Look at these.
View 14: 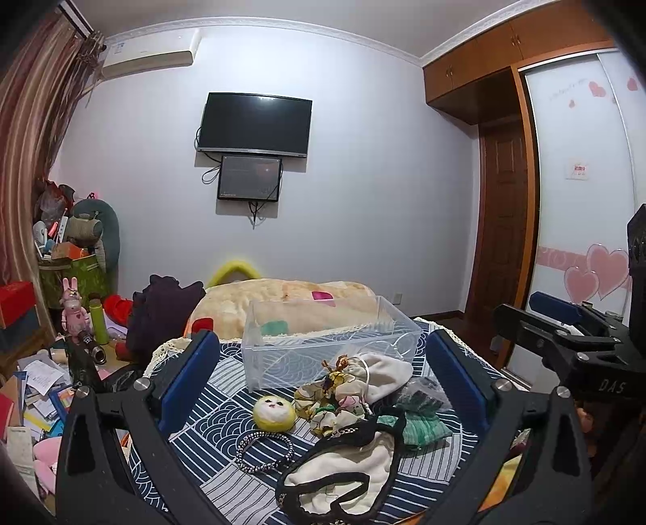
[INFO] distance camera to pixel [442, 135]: 1.9 metres.
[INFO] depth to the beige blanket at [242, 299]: 0.8 metres.
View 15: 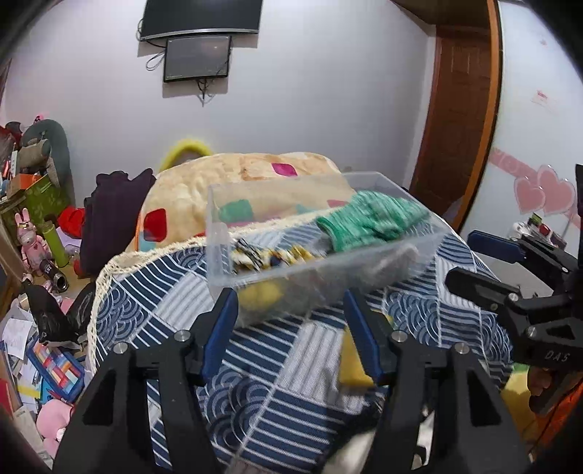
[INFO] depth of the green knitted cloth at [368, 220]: 0.2 metres.
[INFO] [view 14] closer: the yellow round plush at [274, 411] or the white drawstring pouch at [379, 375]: The yellow round plush.
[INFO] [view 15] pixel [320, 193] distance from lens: 0.3 metres.
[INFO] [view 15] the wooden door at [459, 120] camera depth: 1.4 metres.
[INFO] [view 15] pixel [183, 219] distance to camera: 0.5 metres.
